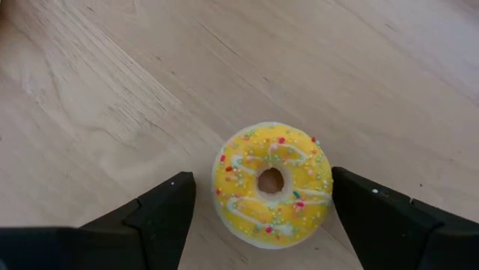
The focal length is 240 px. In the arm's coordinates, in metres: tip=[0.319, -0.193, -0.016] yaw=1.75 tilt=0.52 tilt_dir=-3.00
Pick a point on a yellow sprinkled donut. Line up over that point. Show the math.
Yellow sprinkled donut: pixel (271, 184)
Going straight down, the gripper lands at: (264, 177)
Offset right in the picture: about 0.002 m
Offset up in the picture: about -0.002 m
Picture right, in the arm's axes = (cos(yaw), sin(yaw)) = (cos(1.75), sin(1.75)) = (-0.178, 0.984)
Picture up, in the arm's axes = (-sin(yaw), cos(yaw)) = (-0.984, -0.178)
Move = offset right * picture right + offset up * picture up = 0.002 * (-0.178, 0.984) + (-0.002) * (-0.984, -0.178) = (0.002, 0.002) m
Target = tip + move = (0.319, -0.193) + (0.002, 0.002) = (0.321, -0.191) m
Length of the move = sqrt(0.002^2 + 0.002^2) = 0.003 m
Lined up before the move (within 0.02 m)? 0.003 < 0.02, so yes
